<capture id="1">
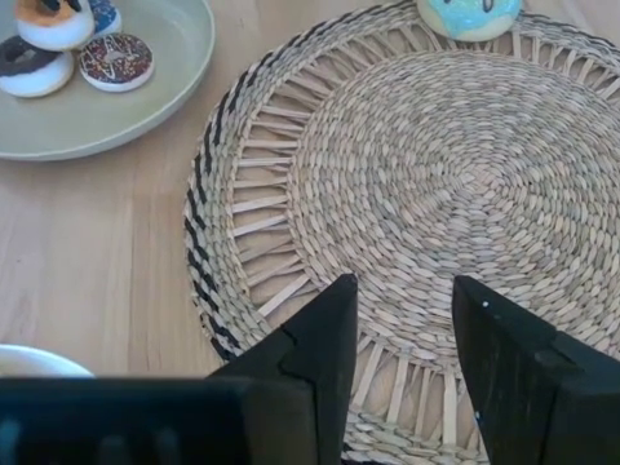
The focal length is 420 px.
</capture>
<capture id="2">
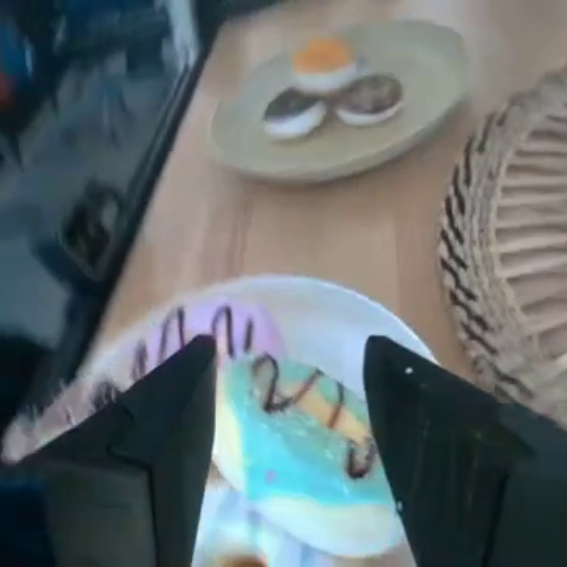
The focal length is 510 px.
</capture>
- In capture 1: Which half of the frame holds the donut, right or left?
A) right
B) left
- B
